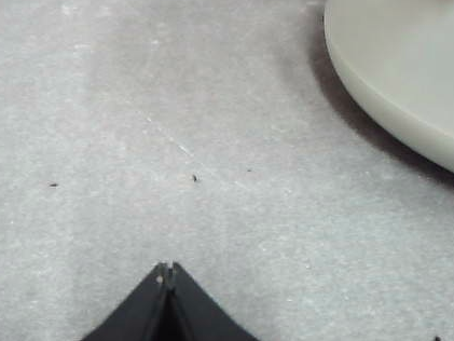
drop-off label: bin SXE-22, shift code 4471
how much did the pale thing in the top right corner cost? Can't tell its price from a photo.
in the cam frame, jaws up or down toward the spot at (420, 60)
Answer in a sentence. The answer is up.
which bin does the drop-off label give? bin SXE-22
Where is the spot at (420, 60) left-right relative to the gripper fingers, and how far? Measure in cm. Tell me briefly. Best guess: 10.5 cm right.
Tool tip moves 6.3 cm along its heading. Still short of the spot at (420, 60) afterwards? yes
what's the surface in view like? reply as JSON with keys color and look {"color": "grey", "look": "mottled, with light scratches and a few dark specks"}
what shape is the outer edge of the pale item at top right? curved, like part of a circle
